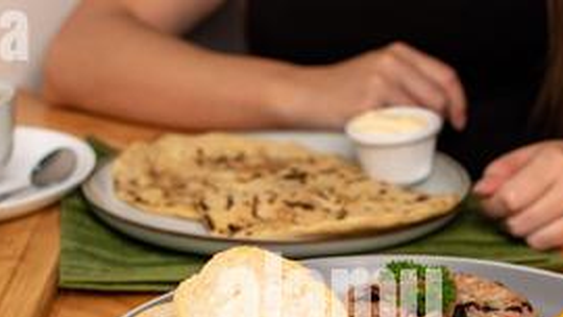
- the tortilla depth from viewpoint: 111.0 centimetres
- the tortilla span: 20.0 centimetres
